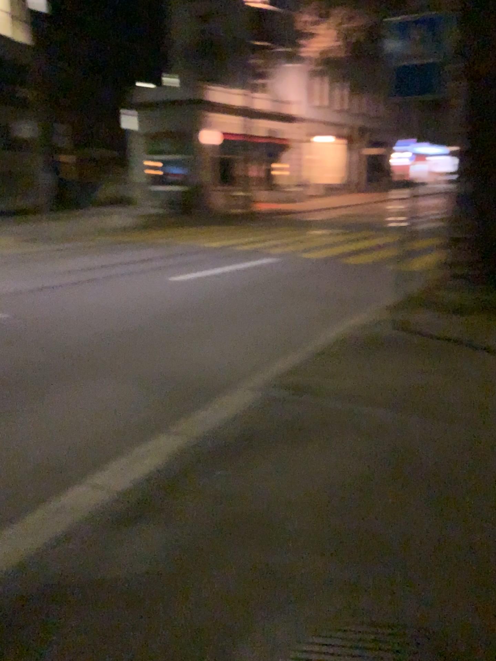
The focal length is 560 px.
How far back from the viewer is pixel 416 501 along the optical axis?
2.75 metres

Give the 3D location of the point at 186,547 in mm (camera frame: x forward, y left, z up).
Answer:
(2467, 271, -997)

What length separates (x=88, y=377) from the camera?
4855 millimetres

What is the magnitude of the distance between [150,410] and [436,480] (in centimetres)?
215

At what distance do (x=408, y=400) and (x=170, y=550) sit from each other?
2.21 meters

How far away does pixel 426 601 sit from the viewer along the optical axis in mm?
2096

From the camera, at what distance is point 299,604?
2104 mm

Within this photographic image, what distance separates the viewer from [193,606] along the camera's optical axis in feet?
6.93

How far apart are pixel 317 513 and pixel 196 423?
140cm

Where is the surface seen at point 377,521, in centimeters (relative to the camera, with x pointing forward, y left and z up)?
(259, -61, -93)

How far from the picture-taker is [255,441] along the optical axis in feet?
11.4

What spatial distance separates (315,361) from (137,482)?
2.28 meters

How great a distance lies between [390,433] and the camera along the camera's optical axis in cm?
349

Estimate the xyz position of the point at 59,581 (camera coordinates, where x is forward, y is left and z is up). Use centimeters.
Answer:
(230, 78, -107)

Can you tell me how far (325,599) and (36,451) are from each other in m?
2.22

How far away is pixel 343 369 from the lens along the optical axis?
466 cm

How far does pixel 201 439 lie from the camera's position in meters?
3.57

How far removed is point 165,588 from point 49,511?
2.96 feet
